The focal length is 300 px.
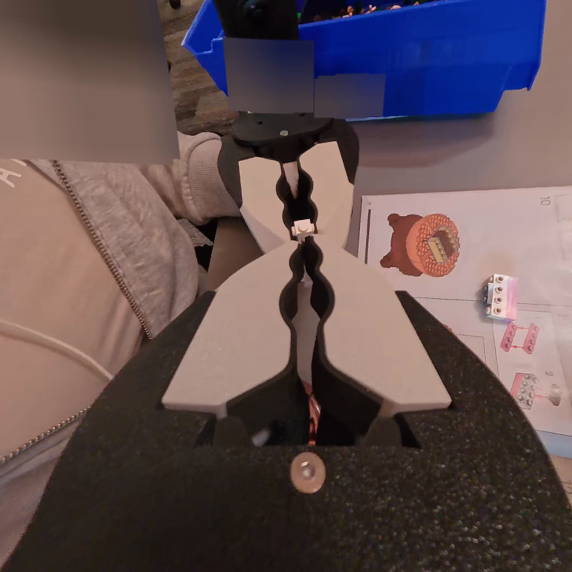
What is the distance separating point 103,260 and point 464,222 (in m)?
0.283

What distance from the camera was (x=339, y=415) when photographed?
75mm

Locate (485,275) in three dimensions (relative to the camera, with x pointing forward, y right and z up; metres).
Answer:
(0.222, 0.157, 0.008)

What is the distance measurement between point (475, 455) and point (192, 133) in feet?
5.615

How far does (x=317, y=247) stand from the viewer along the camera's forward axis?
0.379 ft

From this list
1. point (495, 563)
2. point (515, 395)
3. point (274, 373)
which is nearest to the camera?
point (495, 563)

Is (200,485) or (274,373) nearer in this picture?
(200,485)

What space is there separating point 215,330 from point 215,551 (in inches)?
1.85

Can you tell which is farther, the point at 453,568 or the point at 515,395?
the point at 515,395

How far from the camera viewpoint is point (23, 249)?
0.187 meters

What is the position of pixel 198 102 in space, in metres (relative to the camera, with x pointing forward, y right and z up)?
(1.542, -0.450, 0.967)

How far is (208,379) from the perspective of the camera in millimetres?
72

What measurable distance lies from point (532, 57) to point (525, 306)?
0.594 ft

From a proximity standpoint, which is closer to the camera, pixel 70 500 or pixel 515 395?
pixel 70 500

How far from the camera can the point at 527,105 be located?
0.800 ft

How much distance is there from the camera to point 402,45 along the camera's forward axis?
210 mm

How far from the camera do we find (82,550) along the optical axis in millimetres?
46

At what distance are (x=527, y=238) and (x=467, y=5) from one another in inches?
6.62

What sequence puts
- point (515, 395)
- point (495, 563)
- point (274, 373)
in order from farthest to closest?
point (515, 395)
point (274, 373)
point (495, 563)

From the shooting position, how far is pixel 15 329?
0.168 m

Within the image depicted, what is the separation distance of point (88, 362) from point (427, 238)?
260 millimetres

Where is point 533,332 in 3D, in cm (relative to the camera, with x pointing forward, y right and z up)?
(20.0, 17.6, -3.2)

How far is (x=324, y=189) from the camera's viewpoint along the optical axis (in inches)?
6.48
